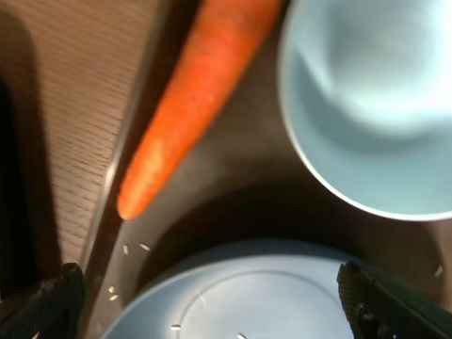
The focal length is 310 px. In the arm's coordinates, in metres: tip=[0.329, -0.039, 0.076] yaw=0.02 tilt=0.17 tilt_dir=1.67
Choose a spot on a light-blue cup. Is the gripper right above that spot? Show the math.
Light-blue cup: pixel (395, 90)
Where the gripper would land: (212, 187)
Gap right in the image ≈ 0.092 m
Gap up in the image ≈ 0.055 m
Image right, in the arm's axes = (cos(yaw), sin(yaw)) = (cos(0.02), sin(0.02)) = (1.000, 0.020)
Image up, in the arm's axes = (-sin(yaw), cos(yaw)) = (-0.020, 1.000)
Move = gap right × image right + gap up × image up = 0.092 × (1.000, 0.020) + 0.055 × (-0.020, 1.000) = (0.091, 0.057) m
Target = tip + move = (0.329, -0.039) + (0.091, 0.057) = (0.420, 0.018) m
Distance to move = √(0.091² + 0.057²) = 0.107 m
Lined up (within 0.02 m)? 0.107 ≥ 0.02, so no
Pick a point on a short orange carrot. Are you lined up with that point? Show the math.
Short orange carrot: pixel (234, 23)
Where the gripper would land: (212, 187)
Gap right in the image ≈ 0.008 m
Gap up in the image ≈ 0.081 m
Image right, in the arm's axes = (cos(yaw), sin(yaw)) = (cos(0.02), sin(0.02)) = (1.000, 0.020)
Image up, in the arm's axes = (-sin(yaw), cos(yaw)) = (-0.020, 1.000)
Move = gap right × image right + gap up × image up = 0.008 × (1.000, 0.020) + 0.081 × (-0.020, 1.000) = (0.006, 0.081) m
Target = tip + move = (0.329, -0.039) + (0.006, 0.081) = (0.335, 0.042) m
Distance to move = √(0.006² + 0.081²) = 0.081 m
Lined up (within 0.02 m)? 0.081 ≥ 0.02, so no
